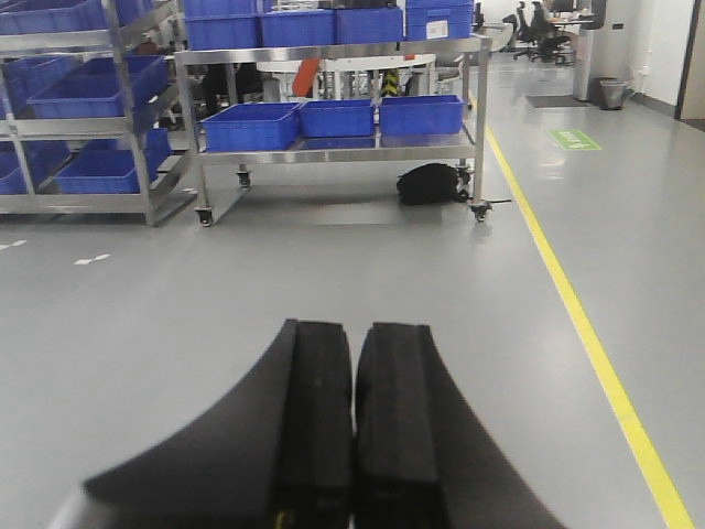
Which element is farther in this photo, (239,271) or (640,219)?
(640,219)

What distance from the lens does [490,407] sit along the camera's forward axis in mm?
1463

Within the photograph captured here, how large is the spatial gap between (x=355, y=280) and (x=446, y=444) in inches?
82.09

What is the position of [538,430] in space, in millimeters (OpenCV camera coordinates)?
(475, 483, 1382)

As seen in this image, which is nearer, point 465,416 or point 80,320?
point 465,416

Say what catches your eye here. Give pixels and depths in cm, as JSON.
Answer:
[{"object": "steel rack", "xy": [77, 126], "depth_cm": 264.8}]

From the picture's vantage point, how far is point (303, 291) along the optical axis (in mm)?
2095

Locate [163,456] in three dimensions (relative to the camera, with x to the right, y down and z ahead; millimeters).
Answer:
(-23, 27, 68)

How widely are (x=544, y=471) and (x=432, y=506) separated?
4.471ft

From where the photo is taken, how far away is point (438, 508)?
0.068 metres

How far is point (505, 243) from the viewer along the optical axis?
8.034ft

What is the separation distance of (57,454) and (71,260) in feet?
4.217

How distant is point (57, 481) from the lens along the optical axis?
1.286 metres

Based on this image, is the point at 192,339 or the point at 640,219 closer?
the point at 192,339

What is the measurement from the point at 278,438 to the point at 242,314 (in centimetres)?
192.8

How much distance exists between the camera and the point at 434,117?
9.399 ft

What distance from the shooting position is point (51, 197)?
2.798m

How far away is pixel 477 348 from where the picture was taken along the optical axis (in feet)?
5.616
